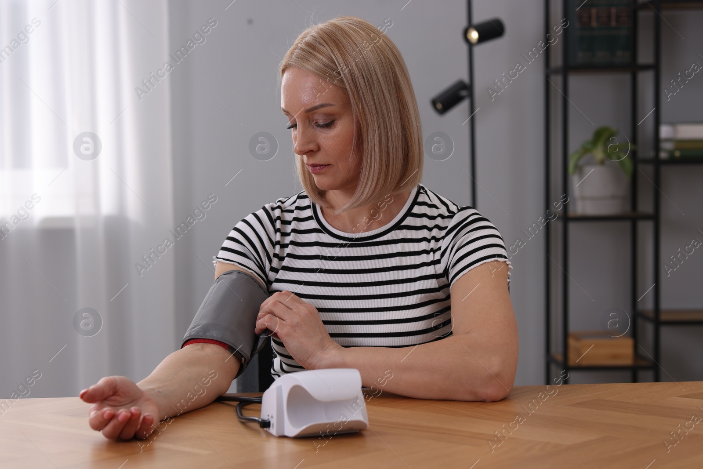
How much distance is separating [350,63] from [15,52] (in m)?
1.70

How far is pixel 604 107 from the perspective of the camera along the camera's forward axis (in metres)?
2.60

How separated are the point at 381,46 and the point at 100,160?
1516 millimetres

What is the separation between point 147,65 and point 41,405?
1.71 meters

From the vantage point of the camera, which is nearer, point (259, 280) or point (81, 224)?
point (259, 280)

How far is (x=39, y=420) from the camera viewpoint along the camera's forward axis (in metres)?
0.87

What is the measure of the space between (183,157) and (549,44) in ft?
5.38

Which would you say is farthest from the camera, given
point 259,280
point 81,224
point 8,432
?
point 81,224

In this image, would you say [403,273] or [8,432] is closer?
[8,432]

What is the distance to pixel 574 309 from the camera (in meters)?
2.65

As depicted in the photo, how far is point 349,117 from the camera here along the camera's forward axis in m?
1.17

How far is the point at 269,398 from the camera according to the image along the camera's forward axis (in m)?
0.79

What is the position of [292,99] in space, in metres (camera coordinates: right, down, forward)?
(-0.11, -0.26, 1.15)

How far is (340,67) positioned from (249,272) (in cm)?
45

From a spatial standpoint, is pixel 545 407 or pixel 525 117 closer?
pixel 545 407

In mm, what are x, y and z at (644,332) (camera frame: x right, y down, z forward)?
(1319, 441, 2656)

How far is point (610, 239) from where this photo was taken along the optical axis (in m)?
2.63

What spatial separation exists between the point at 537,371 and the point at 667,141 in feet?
3.67

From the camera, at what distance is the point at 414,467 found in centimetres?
66

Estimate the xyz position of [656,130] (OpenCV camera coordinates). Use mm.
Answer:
(1240, -423, 2398)

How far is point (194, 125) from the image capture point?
8.08ft

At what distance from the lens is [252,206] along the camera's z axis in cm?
249

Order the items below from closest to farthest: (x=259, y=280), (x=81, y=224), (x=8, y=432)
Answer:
(x=8, y=432)
(x=259, y=280)
(x=81, y=224)
